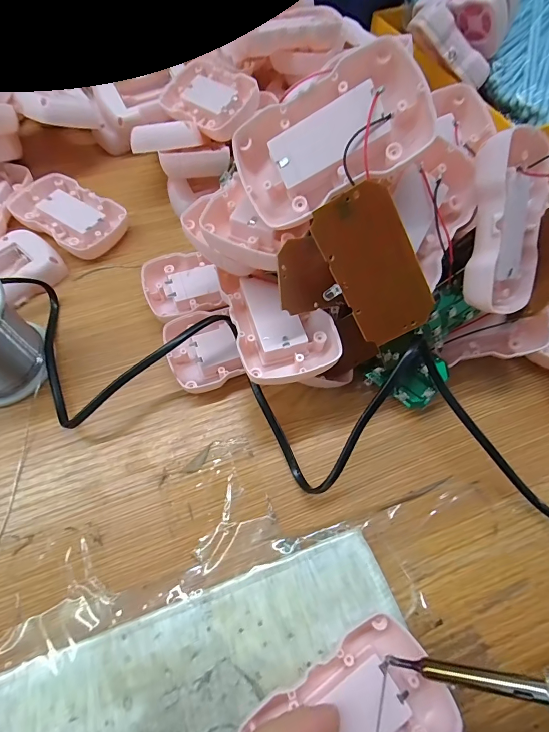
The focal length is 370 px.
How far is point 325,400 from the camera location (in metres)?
0.248

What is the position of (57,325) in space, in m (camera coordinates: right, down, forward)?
(-0.153, -0.029, 0.264)

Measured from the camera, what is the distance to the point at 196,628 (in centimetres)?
18.3

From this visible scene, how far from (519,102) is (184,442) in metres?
0.435

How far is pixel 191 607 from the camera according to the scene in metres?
0.186

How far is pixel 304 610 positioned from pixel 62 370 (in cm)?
20.5

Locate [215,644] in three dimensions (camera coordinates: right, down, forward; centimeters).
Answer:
(-2.8, 13.5, 18.0)

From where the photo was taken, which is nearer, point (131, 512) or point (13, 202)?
point (131, 512)

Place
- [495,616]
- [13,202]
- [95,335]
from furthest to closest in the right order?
[13,202]
[95,335]
[495,616]

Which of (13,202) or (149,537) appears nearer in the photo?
(149,537)

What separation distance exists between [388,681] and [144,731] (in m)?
0.110

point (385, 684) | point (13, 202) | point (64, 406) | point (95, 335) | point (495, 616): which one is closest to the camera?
point (385, 684)

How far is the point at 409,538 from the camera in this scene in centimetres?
21.1

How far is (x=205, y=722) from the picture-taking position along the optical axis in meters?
0.168

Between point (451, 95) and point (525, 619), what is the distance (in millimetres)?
290

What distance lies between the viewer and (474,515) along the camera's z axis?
21.9 centimetres

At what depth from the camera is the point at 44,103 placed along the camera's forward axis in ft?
0.947

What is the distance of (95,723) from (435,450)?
0.220 metres

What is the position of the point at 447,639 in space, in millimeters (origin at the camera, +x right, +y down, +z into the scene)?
(88, 139, 190)

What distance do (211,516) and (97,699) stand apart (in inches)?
3.53

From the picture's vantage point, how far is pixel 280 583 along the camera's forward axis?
0.193m

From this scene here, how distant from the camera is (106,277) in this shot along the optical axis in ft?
0.943

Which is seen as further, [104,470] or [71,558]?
[104,470]
